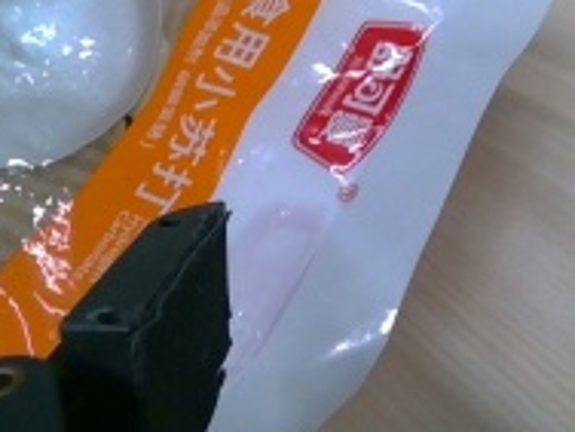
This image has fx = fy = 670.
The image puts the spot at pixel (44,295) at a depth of 16.2 cm.
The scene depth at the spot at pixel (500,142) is 17.4 cm.
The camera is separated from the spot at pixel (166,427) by 7.6 cm.
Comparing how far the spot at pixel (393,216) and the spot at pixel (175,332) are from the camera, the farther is the spot at pixel (393,216).
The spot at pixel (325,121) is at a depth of 16.0 cm.
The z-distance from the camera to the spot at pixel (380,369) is 15.3 cm.
